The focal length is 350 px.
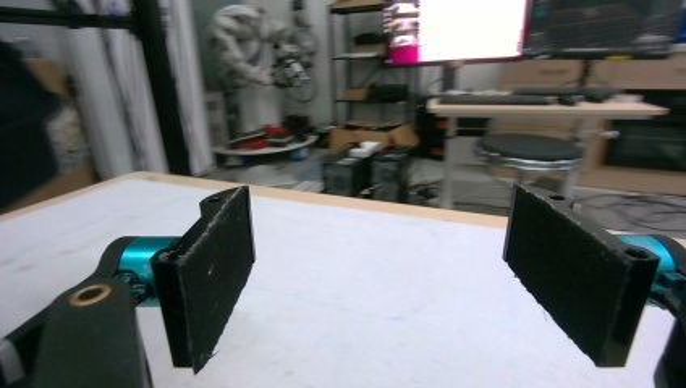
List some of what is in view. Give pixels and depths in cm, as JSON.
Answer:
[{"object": "keyboard", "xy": [518, 99], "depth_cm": 146.7}, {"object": "lit wall monitor", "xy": [457, 28], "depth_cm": 161.4}]

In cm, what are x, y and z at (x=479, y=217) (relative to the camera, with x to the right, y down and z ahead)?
(18.2, 3.2, 46.9)

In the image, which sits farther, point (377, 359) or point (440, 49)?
point (440, 49)

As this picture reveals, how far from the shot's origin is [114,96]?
1.790m

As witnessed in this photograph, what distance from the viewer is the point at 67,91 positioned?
5.530 ft

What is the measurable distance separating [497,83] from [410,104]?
3.024 ft

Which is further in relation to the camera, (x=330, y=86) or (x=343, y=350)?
(x=330, y=86)

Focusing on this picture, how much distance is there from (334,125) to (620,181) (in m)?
2.443

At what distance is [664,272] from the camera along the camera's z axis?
72 mm

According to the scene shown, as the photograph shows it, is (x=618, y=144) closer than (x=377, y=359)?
No

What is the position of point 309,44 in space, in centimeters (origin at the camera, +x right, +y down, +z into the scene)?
(-33.1, -147.9, 348.3)

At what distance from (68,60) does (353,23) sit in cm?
243.7

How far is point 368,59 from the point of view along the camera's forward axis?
3.265 m

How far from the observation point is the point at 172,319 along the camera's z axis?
2.62 inches

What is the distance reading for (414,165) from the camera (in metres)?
2.856

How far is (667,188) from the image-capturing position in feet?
7.058

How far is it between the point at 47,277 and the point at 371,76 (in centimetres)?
340.3

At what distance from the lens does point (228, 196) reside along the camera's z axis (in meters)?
0.091
